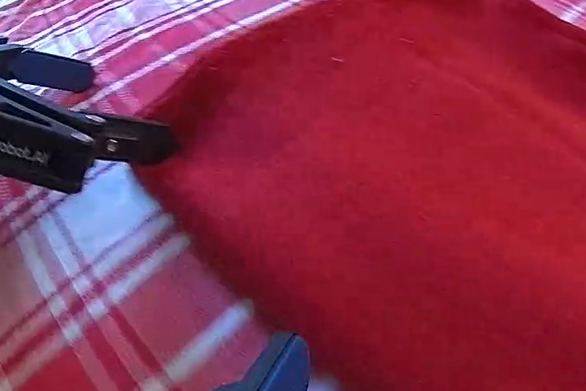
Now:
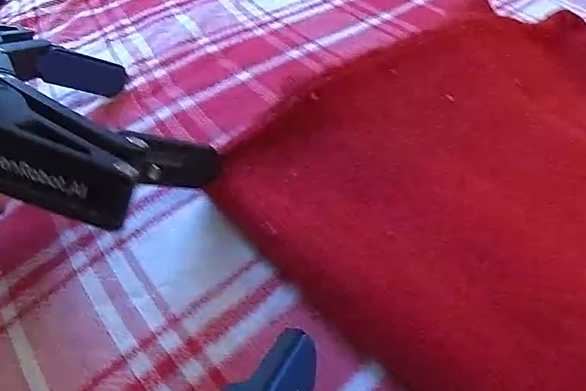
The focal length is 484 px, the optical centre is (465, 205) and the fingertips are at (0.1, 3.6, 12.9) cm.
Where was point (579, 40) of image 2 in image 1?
[486, 2]
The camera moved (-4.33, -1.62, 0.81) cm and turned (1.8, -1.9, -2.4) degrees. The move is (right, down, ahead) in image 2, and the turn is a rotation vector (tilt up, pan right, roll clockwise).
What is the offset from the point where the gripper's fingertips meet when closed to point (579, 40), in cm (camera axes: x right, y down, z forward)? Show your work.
Match in image 1: (486, 2)
Lens distortion: significant, but it mostly cancels in the depth
Without the rotation = (486, 2) rotated by (-1.8, 1.9, 2.4) degrees = (510, 21)
Disparity in x = 510 - 579 = -69 px
Pixels from centre = 510 - 465 = 45 px
Depth = (focal length * move right - pixels from centre * move ahead) / disparity = (484 * (-4.33) - 45 * 0.81) / (-69) = (-2095.72 - 36.45) / (-69) = -2132.17 / (-69) = 30.9 cm
Right of the camera: about 7.8 cm
Down from the camera: about -11.3 cm
Offset = (right, down, depth) - fingertips = (7.8, -11.3, 30.9) - (0.1, 3.6, 12.9) = (7.7, -14.9, 18.0) cm
Between the fingers? no
